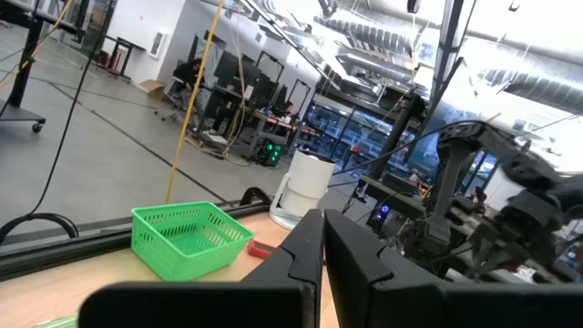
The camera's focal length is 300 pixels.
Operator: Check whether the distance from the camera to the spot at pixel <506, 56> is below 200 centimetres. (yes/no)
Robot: no
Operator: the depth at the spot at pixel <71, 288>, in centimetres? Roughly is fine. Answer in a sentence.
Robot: Measured from the camera, the spot at pixel <71, 288> is 30 centimetres away.
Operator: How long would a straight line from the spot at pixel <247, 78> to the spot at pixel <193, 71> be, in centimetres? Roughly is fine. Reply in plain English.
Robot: Straight-line distance, the spot at pixel <247, 78> to the spot at pixel <193, 71>: 86 centimetres.
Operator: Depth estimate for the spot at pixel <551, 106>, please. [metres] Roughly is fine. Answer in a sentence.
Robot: The camera sees the spot at pixel <551, 106> at a depth of 3.27 metres.
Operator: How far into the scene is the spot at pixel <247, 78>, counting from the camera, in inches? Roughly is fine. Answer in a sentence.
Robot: The spot at pixel <247, 78> is at a depth of 168 inches.
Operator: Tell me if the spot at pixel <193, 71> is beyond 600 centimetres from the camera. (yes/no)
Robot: no
